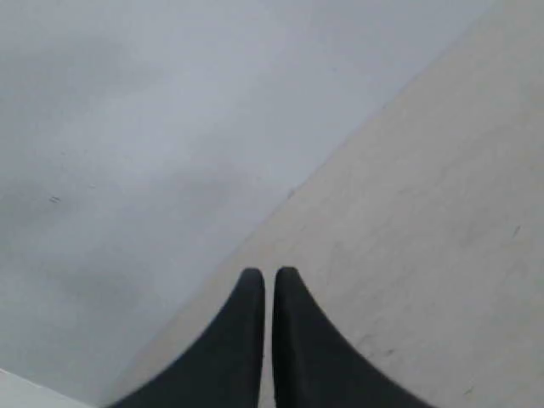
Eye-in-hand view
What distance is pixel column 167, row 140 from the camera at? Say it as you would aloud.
Sixty-seven centimetres.
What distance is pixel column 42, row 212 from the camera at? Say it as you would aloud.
Seventy-four centimetres.
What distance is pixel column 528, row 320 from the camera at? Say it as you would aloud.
Twenty-eight centimetres.
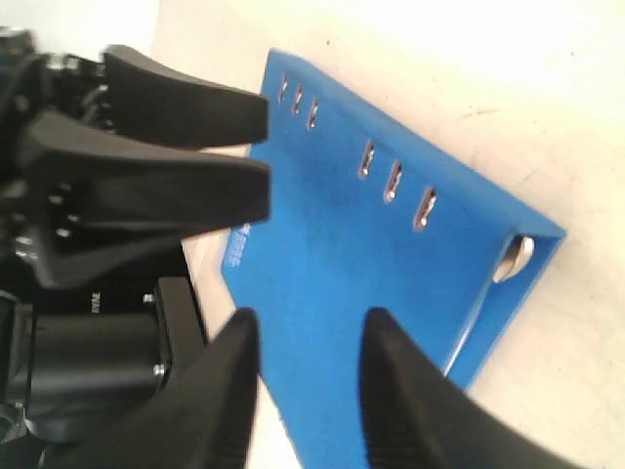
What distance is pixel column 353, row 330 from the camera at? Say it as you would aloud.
Ten centimetres.
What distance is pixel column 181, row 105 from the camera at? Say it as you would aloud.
Twenty centimetres.
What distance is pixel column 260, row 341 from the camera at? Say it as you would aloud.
Ten centimetres.
